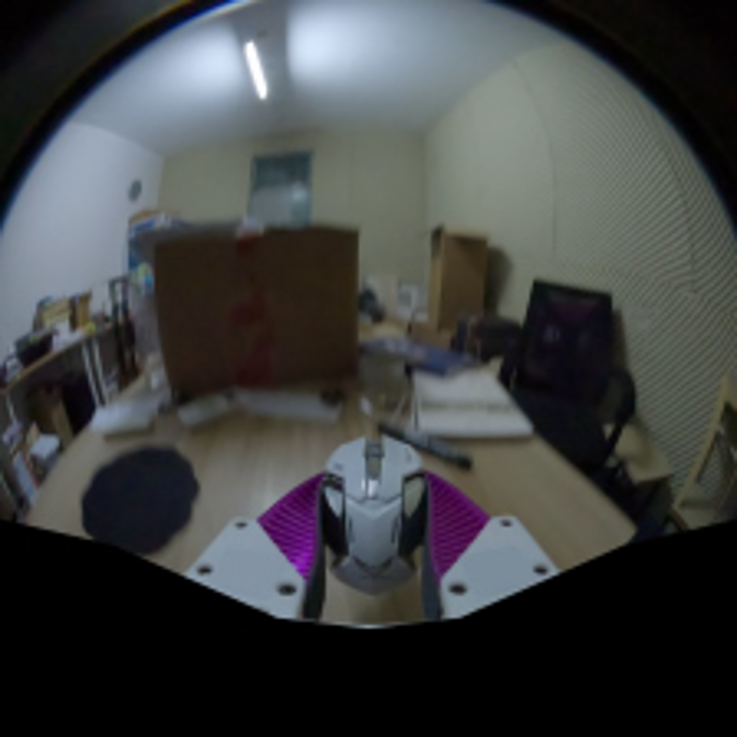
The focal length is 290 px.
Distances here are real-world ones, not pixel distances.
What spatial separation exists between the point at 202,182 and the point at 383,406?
4350 mm

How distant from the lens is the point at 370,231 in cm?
352.2

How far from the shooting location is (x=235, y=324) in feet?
1.648

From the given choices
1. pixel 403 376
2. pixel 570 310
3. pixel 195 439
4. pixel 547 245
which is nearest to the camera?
pixel 195 439

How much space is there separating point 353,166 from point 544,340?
11.327 feet

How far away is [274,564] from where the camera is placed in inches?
2.92

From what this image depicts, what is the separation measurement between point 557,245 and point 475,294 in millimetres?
808

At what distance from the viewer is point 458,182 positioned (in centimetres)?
246.4

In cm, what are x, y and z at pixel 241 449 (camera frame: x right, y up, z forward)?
(-17.5, -11.2, 35.9)

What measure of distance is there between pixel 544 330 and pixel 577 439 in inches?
23.75

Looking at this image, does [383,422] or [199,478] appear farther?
[383,422]

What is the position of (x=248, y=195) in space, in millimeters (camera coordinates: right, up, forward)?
(-1624, 2322, 3119)

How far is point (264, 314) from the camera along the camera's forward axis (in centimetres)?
51.4

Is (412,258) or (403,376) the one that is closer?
(403,376)

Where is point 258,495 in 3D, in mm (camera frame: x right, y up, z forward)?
(-122, -140, 279)

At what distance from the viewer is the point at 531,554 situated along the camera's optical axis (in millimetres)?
70

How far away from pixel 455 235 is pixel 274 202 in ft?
8.547

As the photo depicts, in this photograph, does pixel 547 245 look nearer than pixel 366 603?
No

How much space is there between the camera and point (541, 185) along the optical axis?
1351mm

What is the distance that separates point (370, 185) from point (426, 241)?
3.610ft

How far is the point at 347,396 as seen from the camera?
20.47 inches

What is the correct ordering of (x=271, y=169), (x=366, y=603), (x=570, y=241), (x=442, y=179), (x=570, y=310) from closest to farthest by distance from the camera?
1. (x=366, y=603)
2. (x=570, y=310)
3. (x=570, y=241)
4. (x=442, y=179)
5. (x=271, y=169)

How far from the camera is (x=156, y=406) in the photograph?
459mm
